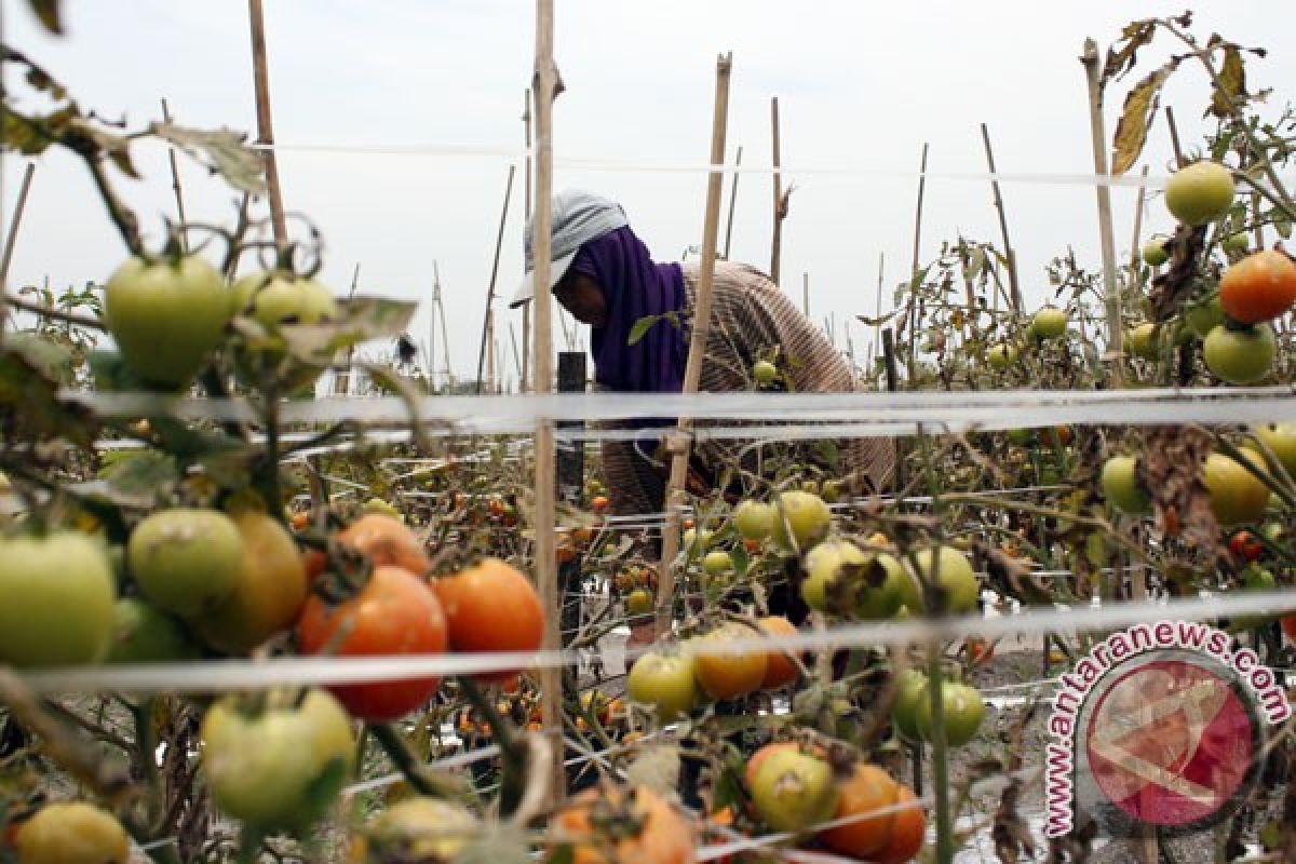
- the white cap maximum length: 0.26 m
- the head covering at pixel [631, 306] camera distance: 3.63 m
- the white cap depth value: 3.52 m
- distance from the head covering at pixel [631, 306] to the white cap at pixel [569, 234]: 0.20 m
